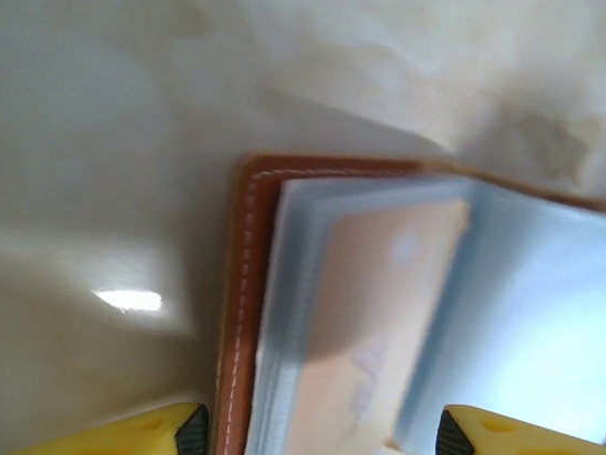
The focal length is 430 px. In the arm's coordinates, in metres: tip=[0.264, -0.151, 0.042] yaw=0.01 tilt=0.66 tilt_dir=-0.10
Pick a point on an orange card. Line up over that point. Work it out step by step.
Orange card: at (376, 295)
Where the gripper would land: (257, 354)
Offset right in the picture ≈ 0.023 m
Offset up in the picture ≈ 0.019 m
Picture right, in the arm's axes = (cos(yaw), sin(yaw)) = (cos(0.01), sin(0.01)) = (1.000, 0.010)
Picture up, in the arm's axes = (-sin(yaw), cos(yaw)) = (-0.010, 1.000)
Move = offset right · picture right + offset up · picture up = 0.023 · (1.000, 0.010) + 0.019 · (-0.010, 1.000) = (0.023, 0.019) m
New position = tip + move = (0.264, -0.151) + (0.023, 0.019) = (0.287, -0.132) m
Distance to move = √(0.023² + 0.019²) = 0.030 m
Lined up before the move (within 0.02 m)? 0.030 ≥ 0.02, so no
